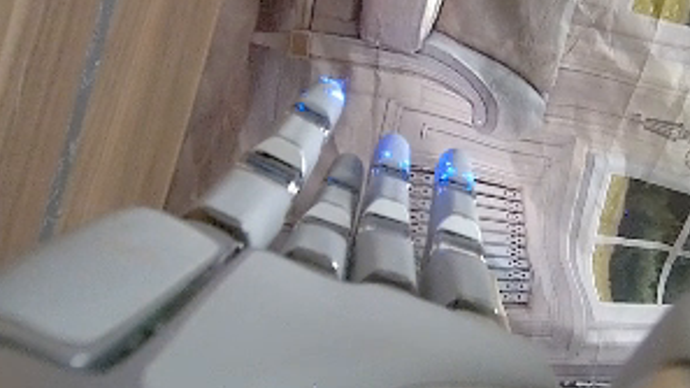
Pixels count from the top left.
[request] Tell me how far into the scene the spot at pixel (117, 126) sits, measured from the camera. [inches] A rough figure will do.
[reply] Approx. 17 in.
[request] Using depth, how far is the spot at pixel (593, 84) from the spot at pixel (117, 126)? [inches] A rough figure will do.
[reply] Approx. 20 in.
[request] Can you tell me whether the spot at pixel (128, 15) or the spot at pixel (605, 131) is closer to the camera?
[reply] The spot at pixel (128, 15).
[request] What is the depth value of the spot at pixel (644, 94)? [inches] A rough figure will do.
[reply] Approx. 22 in.
